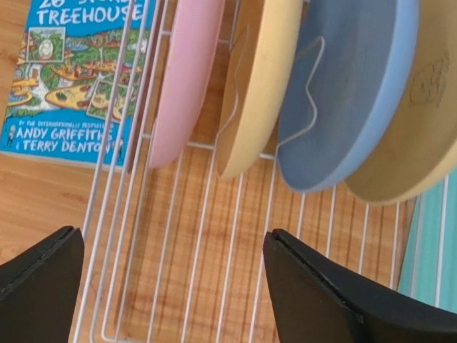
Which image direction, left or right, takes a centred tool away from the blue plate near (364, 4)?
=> left
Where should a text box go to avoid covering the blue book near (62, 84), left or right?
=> right
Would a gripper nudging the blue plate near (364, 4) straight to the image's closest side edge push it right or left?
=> right
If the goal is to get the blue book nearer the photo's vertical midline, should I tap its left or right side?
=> left
